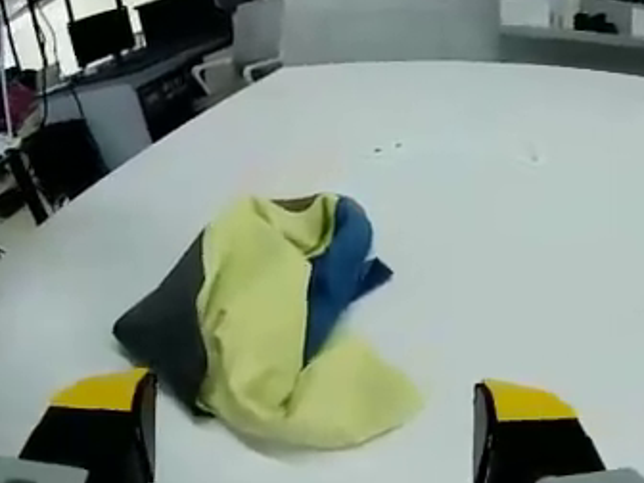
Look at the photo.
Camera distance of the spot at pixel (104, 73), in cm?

214.8 cm.

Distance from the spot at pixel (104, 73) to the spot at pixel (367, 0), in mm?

1804 mm.

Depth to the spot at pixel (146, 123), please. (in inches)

80.1 in.

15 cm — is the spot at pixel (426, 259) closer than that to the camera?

No.

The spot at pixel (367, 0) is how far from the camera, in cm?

234.1 cm.

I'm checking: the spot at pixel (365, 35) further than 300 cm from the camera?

No.

